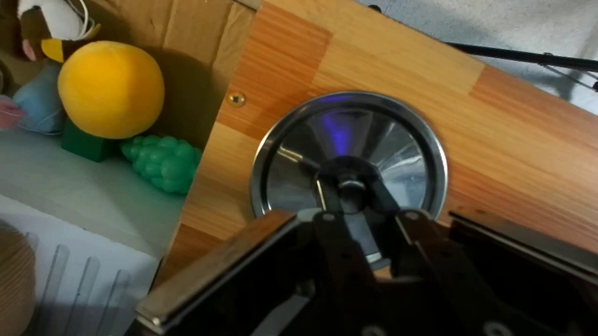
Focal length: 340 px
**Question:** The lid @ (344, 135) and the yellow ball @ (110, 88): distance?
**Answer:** About 15.5 cm

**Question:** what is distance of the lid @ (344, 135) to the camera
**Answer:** About 17.4 cm

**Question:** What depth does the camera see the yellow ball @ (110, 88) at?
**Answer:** About 22.2 cm

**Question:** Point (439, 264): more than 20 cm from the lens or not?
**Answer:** Nope

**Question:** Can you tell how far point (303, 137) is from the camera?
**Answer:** About 17.6 cm

